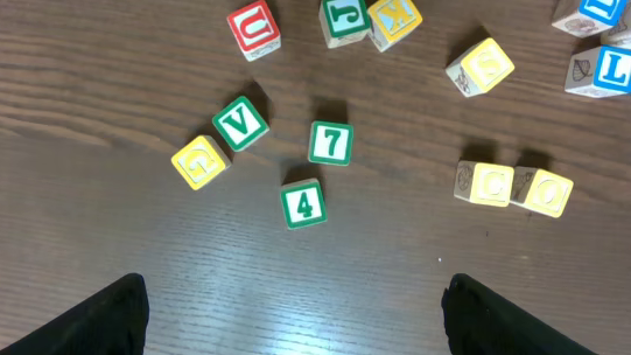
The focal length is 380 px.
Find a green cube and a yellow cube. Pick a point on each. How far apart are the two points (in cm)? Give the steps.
Green cube: at (239, 124), depth ≈ 27.6 cm
Yellow cube: at (201, 161), depth ≈ 27.7 cm
Offset across the image ≈ 3.9 cm
Depth offset = 27.7 − 27.6 = 0.1 cm
Total distance = √(offset across the image² + depth offset²) = √(3.9² + 0.1²) = 3.9 cm
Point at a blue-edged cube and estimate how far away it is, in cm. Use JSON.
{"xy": [602, 71], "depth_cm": 27.6}
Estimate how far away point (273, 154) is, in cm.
30.7
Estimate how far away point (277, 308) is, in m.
0.314
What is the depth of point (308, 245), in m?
0.311
